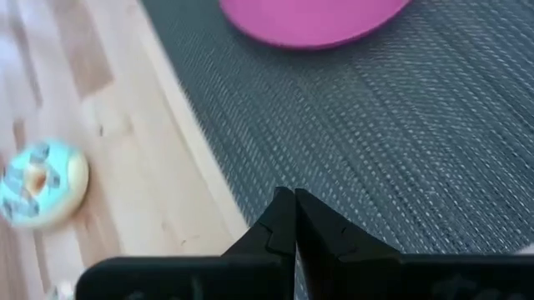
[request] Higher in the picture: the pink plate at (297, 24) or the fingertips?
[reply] The pink plate at (297, 24) is higher in the picture.
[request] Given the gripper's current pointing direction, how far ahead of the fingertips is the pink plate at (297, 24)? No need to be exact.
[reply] Looks like 19 cm.
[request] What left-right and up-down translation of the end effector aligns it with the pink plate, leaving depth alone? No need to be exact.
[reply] Correction is 2 cm to the right and 8 cm up.
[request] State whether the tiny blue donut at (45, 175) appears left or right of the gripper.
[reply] It's left for the tiny blue donut at (45, 175).
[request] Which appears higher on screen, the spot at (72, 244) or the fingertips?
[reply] The fingertips are higher in the photo.
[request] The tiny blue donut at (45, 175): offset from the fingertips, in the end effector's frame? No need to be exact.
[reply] The TCP reaches the tiny blue donut at (45, 175) after a tool-frame translation of 21 cm to the left, 5 cm down and 12 cm forward.
